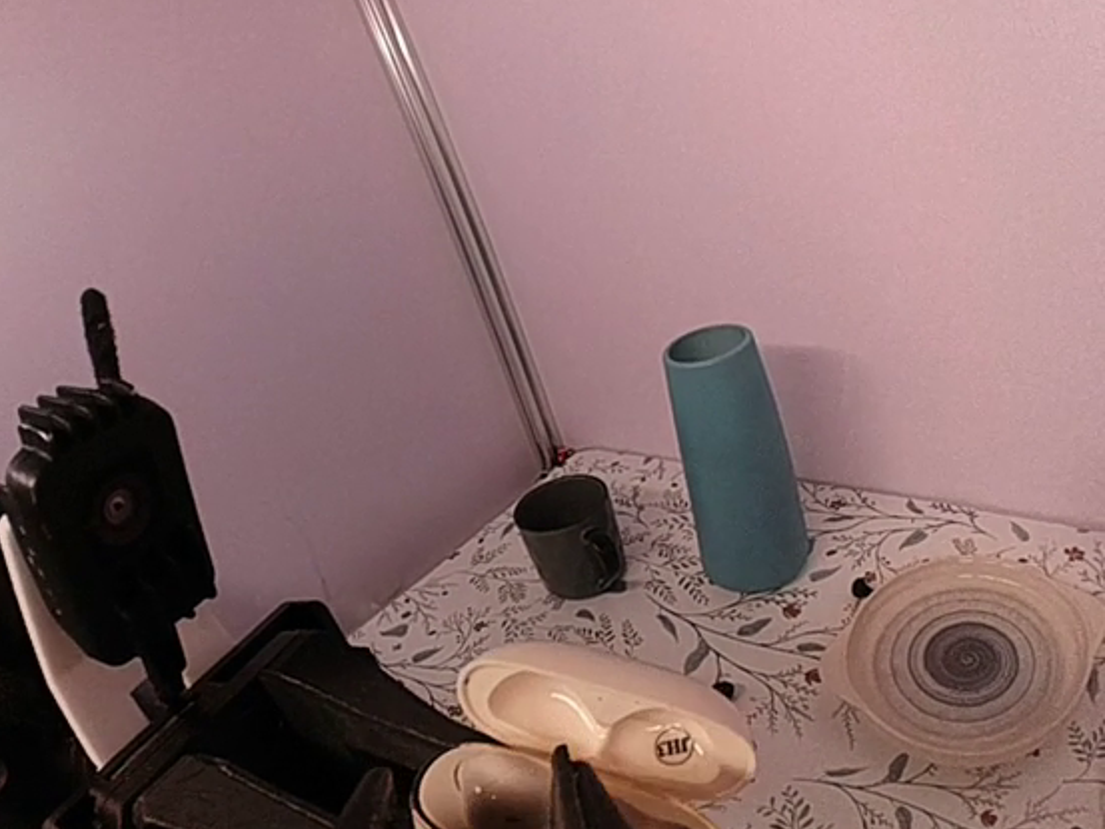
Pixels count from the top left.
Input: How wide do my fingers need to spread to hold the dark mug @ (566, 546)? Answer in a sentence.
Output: A gripper closing on the dark mug @ (566, 546) needs an opening of about 3.2in.
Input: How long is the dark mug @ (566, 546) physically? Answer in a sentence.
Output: Based on the photo, the length of the dark mug @ (566, 546) is estimated at 4.6in.
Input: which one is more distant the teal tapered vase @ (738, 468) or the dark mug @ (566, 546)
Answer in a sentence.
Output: Of the teal tapered vase @ (738, 468) and the dark mug @ (566, 546), the one sitting further away is the dark mug.
